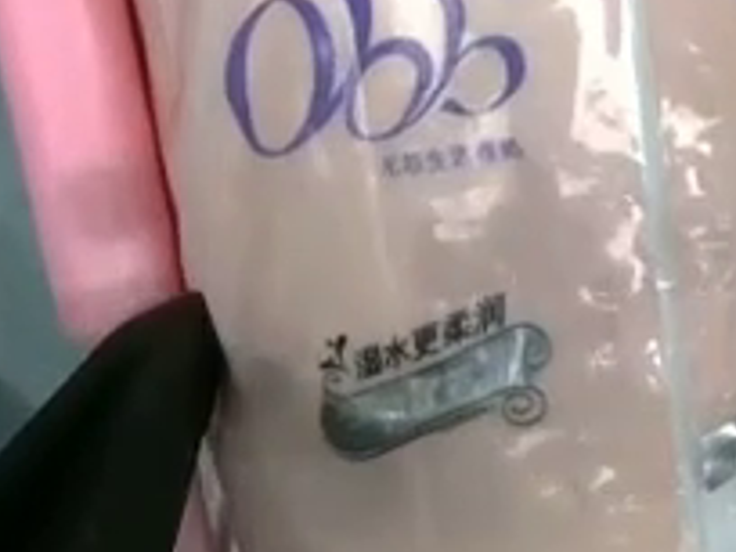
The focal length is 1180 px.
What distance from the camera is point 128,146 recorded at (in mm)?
140

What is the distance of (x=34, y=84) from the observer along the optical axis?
13.7 centimetres

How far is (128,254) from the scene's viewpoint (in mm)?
140

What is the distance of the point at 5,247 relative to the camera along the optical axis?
32.71 inches

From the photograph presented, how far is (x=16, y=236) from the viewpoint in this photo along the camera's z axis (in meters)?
0.83

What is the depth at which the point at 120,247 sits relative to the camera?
0.460 ft
